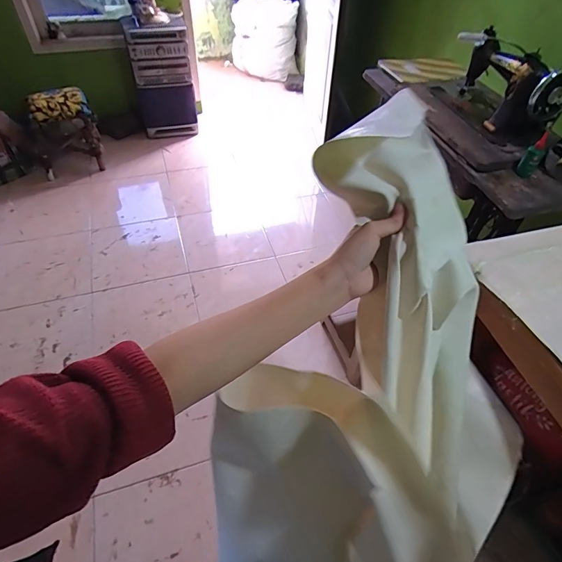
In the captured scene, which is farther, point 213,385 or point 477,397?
point 477,397

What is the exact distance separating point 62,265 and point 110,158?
73.3 cm

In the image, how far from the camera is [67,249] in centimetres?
179.2

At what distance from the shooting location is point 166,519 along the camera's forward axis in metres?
1.11

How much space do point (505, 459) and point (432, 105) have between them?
3.326ft

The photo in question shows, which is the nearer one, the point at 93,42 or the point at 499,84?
the point at 499,84

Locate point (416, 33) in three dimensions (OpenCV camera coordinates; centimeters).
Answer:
(55.9, -101.8, 159.4)

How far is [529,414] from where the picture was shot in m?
1.01

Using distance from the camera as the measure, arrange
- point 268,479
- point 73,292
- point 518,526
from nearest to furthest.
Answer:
point 268,479 → point 518,526 → point 73,292

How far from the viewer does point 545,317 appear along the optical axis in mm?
719

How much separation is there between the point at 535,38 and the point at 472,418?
1112mm

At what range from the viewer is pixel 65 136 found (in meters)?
2.17

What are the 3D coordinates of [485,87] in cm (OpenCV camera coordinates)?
(67.1, -63.4, 126.3)

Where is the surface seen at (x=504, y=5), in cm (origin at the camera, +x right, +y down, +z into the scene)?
(70.2, -86.2, 120.4)

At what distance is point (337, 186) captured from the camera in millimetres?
420

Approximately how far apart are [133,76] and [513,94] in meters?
1.84

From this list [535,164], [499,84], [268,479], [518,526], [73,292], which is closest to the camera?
[268,479]

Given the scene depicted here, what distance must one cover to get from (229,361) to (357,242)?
6.92 inches

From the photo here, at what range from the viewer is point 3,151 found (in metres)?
1.92

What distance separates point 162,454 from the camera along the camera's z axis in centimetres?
121.5

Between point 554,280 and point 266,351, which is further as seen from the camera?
point 554,280

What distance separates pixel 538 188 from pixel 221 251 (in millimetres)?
1240

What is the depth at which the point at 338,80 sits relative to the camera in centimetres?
187.9
